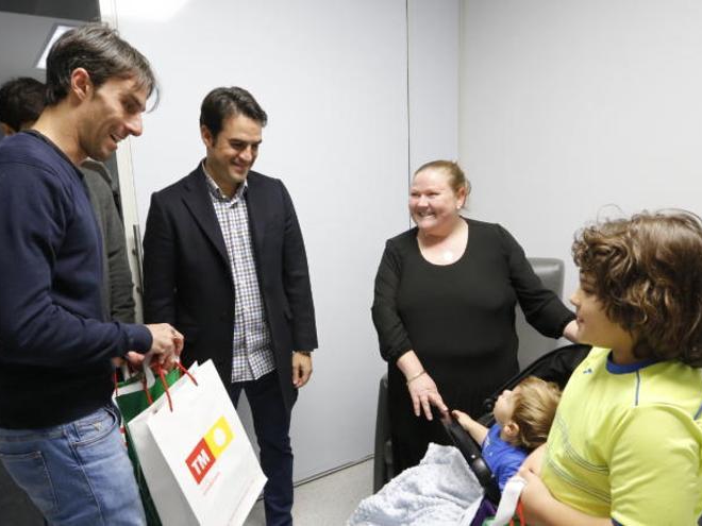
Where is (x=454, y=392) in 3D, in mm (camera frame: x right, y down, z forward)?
(318, 404, 1462)

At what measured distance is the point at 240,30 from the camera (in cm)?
177

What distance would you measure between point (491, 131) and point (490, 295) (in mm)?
1318

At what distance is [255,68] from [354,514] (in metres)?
1.63

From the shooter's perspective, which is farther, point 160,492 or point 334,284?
point 334,284

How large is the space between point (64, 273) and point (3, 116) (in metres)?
0.84

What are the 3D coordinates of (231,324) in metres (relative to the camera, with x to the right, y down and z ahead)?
(-0.39, 0.20, 1.44)

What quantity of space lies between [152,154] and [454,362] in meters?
1.28

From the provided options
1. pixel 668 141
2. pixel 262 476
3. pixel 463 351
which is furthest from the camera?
pixel 668 141

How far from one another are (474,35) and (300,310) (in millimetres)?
1810

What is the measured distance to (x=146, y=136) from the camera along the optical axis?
1.60 meters

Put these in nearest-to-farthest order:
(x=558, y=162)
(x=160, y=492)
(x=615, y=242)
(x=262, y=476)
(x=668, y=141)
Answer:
(x=615, y=242), (x=160, y=492), (x=262, y=476), (x=668, y=141), (x=558, y=162)

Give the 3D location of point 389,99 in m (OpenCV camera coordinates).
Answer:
(0.18, -0.80, 2.26)

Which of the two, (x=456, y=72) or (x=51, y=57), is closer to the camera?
(x=51, y=57)

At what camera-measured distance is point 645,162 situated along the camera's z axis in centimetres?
196

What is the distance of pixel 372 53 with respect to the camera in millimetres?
2164

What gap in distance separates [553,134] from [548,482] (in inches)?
70.8

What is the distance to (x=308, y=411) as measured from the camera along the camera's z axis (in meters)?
2.14

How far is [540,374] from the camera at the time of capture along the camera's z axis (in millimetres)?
1205

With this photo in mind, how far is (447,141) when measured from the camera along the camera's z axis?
8.36 ft

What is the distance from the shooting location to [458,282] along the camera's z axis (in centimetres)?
144

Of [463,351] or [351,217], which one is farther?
[351,217]

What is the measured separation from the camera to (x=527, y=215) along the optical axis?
2.38m
